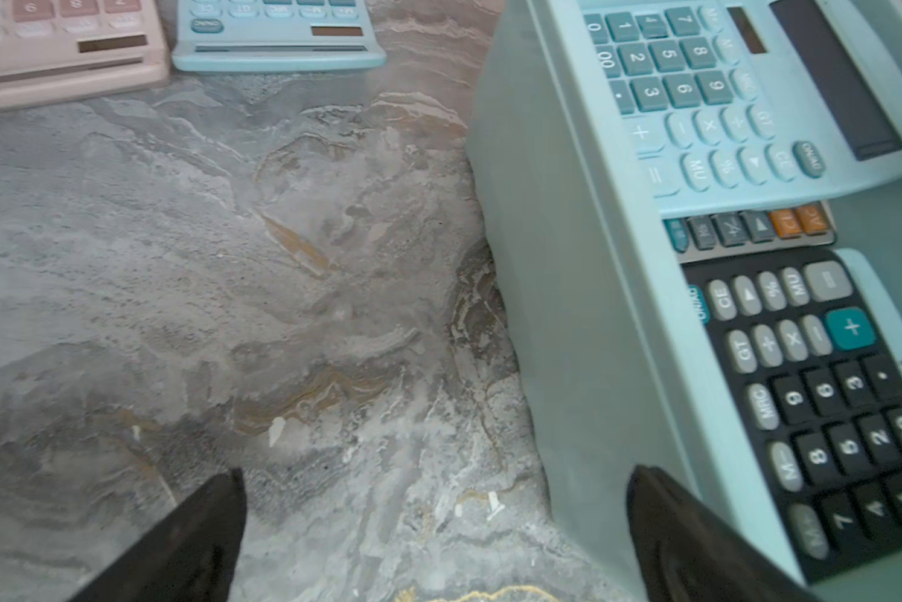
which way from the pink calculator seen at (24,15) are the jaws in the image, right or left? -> right
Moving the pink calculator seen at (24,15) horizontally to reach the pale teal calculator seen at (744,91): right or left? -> right
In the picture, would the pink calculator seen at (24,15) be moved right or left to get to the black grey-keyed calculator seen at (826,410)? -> right
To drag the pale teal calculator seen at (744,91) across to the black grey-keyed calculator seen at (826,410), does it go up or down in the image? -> down
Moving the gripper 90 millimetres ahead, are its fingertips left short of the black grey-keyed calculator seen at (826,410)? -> no
